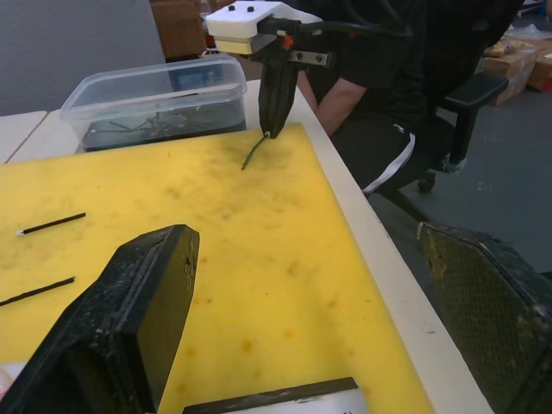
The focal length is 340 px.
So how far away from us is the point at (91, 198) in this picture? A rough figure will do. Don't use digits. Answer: twelve inches
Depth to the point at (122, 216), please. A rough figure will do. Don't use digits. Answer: eleven inches
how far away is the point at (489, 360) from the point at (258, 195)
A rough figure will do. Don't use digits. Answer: nine inches
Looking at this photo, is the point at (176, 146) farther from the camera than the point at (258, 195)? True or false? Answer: true
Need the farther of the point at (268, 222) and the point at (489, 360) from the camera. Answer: the point at (268, 222)
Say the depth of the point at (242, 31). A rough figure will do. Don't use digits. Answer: ten inches
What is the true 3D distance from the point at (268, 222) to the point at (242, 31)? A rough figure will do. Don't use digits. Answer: six inches
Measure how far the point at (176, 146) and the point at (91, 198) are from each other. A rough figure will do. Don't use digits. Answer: four inches
